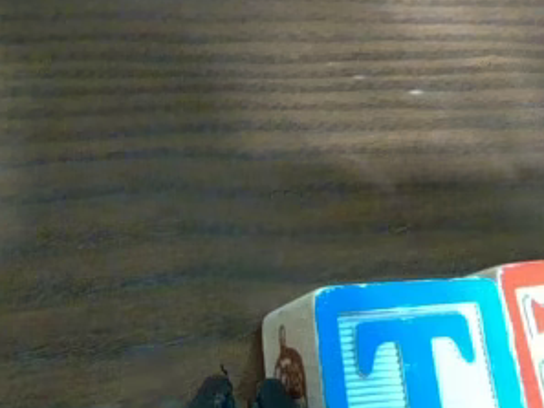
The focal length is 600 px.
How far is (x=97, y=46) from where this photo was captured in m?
0.107

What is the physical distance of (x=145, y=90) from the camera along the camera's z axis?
109 millimetres

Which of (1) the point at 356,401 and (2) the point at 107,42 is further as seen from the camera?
(2) the point at 107,42

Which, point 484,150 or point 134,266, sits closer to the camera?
point 134,266

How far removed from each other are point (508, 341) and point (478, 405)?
10 millimetres

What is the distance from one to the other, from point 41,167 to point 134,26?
1.24 inches

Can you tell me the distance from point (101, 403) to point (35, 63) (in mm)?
60

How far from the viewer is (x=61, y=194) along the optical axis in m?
0.102

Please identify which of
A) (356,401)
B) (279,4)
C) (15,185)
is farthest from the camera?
(279,4)

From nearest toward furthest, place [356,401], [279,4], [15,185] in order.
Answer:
[356,401]
[15,185]
[279,4]

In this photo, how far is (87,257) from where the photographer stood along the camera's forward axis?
10.2 centimetres

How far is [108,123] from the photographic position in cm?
10.6

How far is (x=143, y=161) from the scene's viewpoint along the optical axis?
0.108 metres

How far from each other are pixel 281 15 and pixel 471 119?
4.8 centimetres

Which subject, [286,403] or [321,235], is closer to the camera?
[286,403]

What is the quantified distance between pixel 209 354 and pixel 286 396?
0.090 ft

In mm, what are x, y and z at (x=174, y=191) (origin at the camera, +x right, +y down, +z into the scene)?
(-18, -2, 109)

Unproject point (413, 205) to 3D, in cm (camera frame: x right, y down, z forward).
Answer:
(2.9, 0.0, 12.6)

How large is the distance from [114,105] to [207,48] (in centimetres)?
2.1

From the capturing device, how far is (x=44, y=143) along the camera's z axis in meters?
0.102

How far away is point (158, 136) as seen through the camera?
109 millimetres

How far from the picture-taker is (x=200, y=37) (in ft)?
0.373

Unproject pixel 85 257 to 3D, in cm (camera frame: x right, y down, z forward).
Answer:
(-3.3, 0.9, 10.2)
